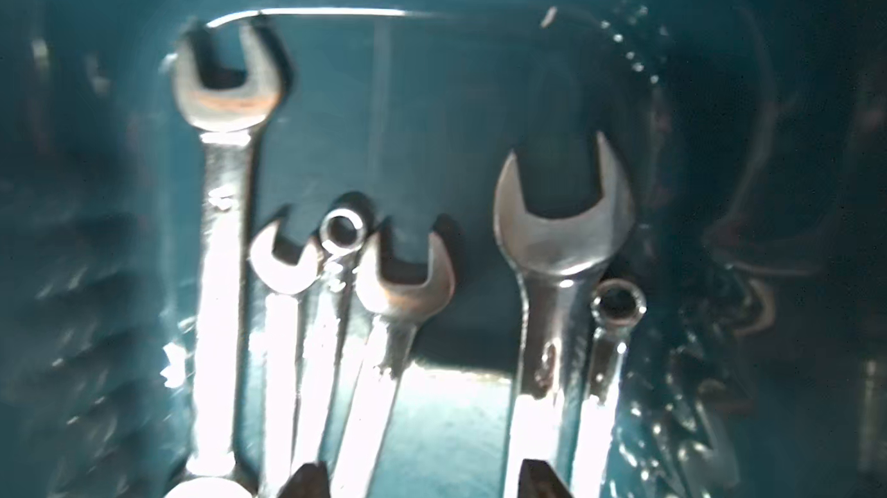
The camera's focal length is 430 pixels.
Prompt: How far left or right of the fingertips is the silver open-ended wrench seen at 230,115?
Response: 5.1 centimeters left

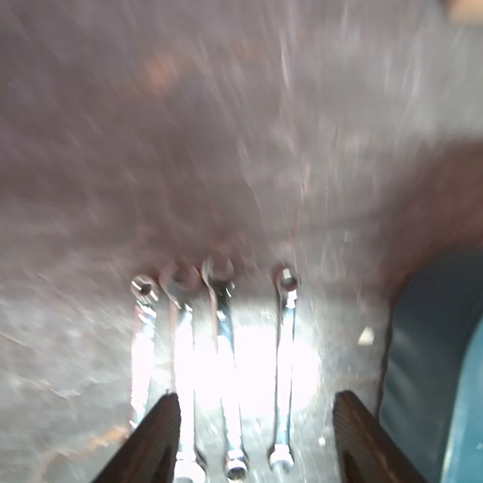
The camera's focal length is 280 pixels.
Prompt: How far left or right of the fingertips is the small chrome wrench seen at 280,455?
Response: 1.3 centimeters right

